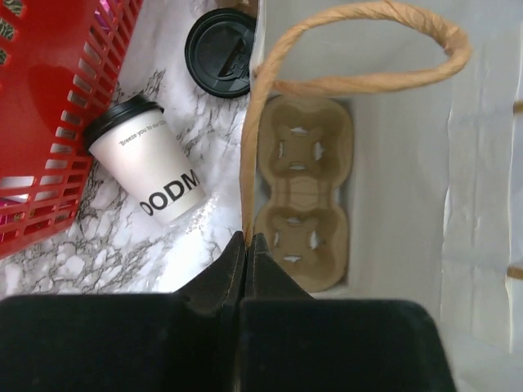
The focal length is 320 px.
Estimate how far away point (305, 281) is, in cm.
34.6
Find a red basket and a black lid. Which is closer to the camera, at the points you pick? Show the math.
Red basket: pixel (64, 48), depth ~ 24.3 cm
Black lid: pixel (122, 112), depth ~ 29.9 cm
Depths: 24.3 < 29.9
Closer: red basket
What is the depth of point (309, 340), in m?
0.031
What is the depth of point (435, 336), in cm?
3.3
